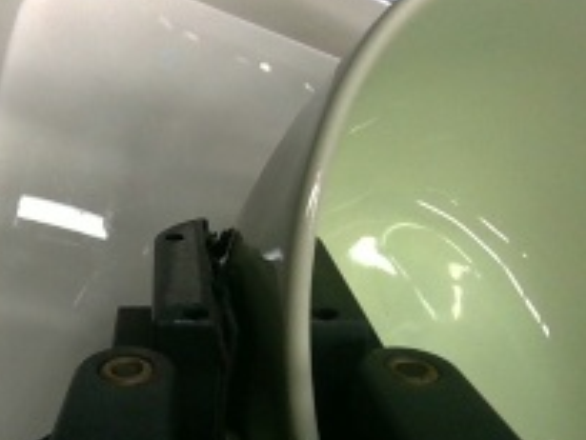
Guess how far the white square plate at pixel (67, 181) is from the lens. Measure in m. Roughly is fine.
around 0.12 m
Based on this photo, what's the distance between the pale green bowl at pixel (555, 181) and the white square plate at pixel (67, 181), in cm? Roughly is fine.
around 11 cm
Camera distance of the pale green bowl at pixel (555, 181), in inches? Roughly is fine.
around 6 in
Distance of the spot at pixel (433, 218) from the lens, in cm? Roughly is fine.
around 16 cm
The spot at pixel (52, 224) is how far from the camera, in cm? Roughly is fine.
around 11 cm
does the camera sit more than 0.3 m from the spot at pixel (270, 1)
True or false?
false
